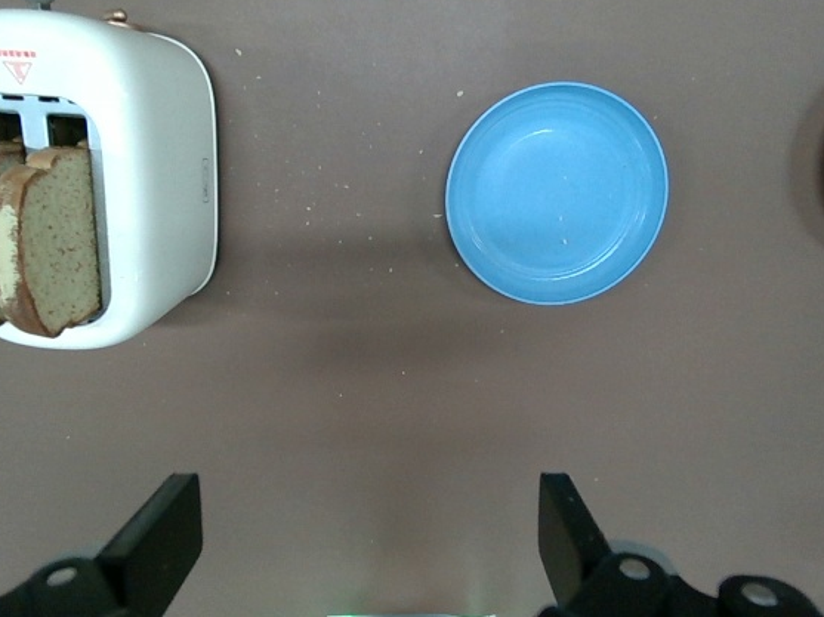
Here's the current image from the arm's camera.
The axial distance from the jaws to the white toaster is 195 mm.
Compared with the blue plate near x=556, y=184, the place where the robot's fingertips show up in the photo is lower.
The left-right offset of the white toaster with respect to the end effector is 210 mm left.
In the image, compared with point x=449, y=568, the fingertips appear higher.
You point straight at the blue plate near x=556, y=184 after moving 145 mm right and 107 mm up.
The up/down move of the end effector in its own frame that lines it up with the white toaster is 162 mm up.
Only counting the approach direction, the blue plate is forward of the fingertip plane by 368 mm.
